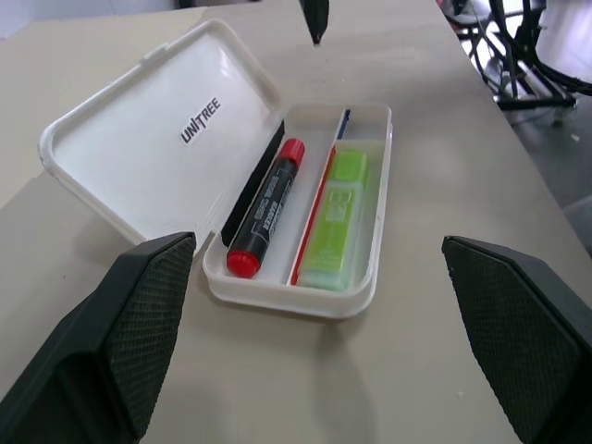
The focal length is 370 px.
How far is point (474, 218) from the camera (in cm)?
21.1
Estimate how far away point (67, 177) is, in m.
0.153
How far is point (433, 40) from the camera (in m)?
0.435
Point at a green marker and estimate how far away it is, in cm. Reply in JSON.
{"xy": [327, 259], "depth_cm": 18.2}
